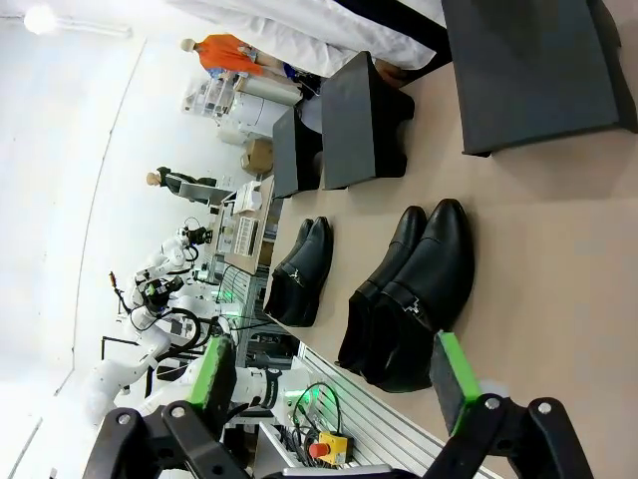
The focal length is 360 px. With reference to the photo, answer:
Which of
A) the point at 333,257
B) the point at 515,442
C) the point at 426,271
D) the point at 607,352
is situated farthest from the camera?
the point at 333,257

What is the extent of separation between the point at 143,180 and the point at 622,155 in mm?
5487

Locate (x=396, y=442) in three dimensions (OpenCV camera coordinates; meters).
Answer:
(0.163, 0.418, 0.683)

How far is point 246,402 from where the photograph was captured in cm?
100.8

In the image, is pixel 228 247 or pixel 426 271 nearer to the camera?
pixel 426 271

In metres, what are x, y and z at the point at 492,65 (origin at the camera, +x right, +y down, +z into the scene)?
(0.202, -0.212, 0.353)

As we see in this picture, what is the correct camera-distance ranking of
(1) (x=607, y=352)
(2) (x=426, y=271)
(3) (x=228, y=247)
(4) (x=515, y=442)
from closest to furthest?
(4) (x=515, y=442) → (1) (x=607, y=352) → (2) (x=426, y=271) → (3) (x=228, y=247)

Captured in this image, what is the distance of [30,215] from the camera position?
409.4 cm

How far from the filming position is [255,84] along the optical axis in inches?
155.47

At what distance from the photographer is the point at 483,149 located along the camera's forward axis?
0.391 metres

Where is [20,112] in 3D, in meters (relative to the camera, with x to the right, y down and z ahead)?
(-4.721, -2.116, 3.990)

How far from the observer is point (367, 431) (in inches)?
30.66

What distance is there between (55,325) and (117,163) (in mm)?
2580

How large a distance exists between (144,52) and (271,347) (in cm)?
517.4

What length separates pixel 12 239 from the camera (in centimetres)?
395.4

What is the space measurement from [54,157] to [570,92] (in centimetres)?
593.2

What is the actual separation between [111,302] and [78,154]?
2269 mm

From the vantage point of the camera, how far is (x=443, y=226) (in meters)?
0.460

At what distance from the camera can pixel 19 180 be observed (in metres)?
4.020

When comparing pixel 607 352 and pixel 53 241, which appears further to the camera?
pixel 53 241

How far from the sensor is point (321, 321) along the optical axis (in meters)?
0.819

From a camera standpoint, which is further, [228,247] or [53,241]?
[53,241]

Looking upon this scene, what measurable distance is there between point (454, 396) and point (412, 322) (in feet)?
1.093
